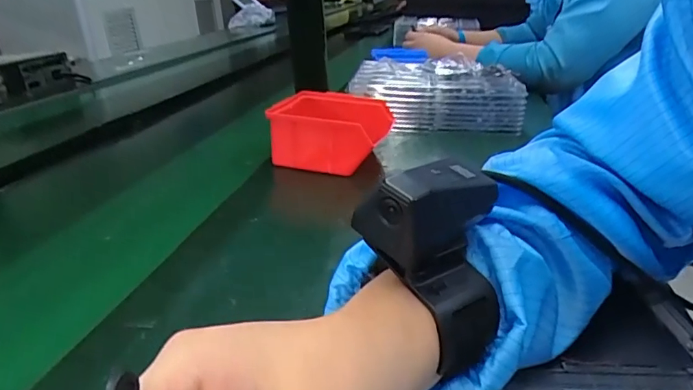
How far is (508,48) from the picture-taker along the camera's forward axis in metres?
1.05

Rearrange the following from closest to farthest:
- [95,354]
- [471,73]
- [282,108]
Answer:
1. [95,354]
2. [282,108]
3. [471,73]

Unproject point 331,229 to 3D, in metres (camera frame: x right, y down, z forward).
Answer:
(-0.014, 0.032, 0.440)

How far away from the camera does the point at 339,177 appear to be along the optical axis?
55.1 cm

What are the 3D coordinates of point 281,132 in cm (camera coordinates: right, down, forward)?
(-7.4, -7.2, 54.0)

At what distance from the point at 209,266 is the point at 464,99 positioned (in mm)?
466

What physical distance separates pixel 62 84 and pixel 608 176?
3.791 feet

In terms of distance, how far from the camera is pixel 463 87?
2.324ft

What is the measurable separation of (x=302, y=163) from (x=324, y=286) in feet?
0.74

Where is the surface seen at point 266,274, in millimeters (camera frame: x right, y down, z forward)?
(-62, 62, 369)

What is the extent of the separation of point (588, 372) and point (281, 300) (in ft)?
0.66

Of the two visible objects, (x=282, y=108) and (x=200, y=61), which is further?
(x=200, y=61)

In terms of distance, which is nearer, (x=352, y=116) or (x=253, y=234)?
(x=253, y=234)

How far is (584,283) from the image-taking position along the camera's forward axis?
24.4 centimetres

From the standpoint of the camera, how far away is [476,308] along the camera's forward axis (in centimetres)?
20.2

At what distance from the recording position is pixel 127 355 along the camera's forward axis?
0.29 metres

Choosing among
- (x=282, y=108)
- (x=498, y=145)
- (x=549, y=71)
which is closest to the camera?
(x=282, y=108)

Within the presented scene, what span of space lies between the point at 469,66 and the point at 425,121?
0.17 meters

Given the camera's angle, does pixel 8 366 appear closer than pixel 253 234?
Yes

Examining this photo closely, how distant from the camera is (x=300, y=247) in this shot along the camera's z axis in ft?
1.35

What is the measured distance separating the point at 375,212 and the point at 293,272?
8.02 inches

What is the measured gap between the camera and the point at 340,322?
0.18 m

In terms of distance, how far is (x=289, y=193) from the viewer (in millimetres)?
520
